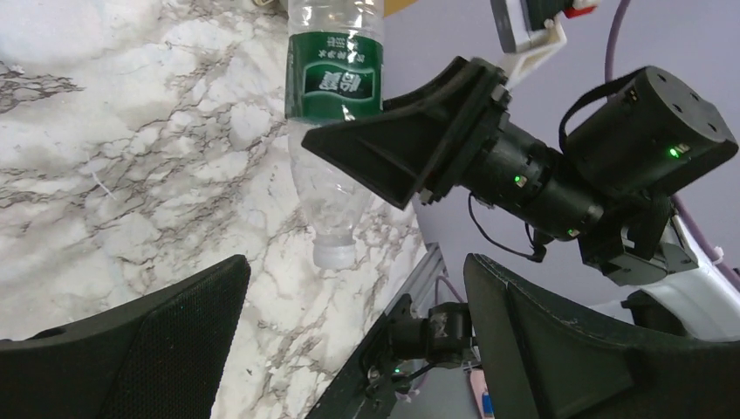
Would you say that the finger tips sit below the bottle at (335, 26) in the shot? Yes.
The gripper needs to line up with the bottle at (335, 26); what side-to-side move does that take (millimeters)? Left 16 mm.
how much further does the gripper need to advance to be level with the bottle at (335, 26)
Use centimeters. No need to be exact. About 17 cm.
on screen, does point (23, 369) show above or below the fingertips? Below.
